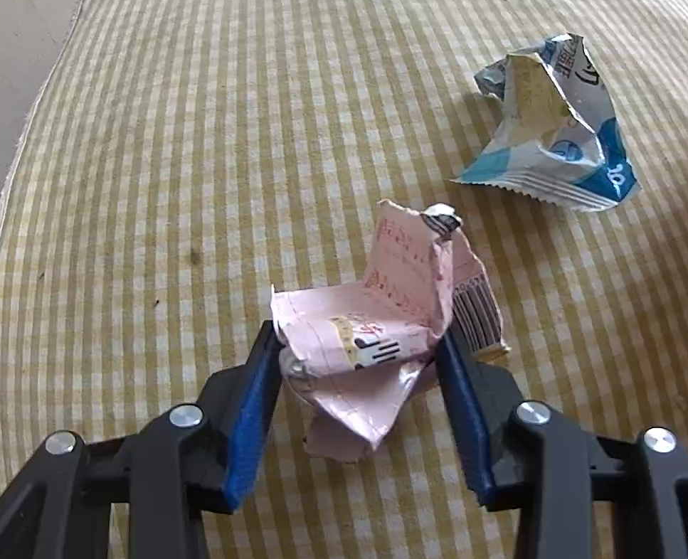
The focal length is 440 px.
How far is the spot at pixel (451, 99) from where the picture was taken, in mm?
179 mm.

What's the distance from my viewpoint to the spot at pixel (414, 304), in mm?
111 mm.

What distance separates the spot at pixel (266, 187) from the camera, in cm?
17.0 cm.

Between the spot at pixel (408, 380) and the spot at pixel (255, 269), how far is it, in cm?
7.9 cm.

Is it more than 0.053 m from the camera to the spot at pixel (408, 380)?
Yes.

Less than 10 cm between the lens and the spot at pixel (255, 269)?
No.

